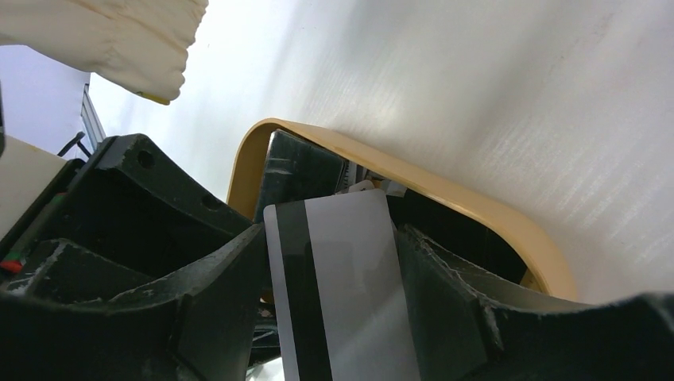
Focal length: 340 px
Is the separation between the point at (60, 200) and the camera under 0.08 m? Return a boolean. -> False
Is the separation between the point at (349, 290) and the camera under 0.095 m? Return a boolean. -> False
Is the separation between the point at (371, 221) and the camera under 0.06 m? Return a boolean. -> False
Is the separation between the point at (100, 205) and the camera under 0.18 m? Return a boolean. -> True
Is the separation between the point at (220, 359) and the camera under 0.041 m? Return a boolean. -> False
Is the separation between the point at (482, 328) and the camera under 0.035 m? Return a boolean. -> False
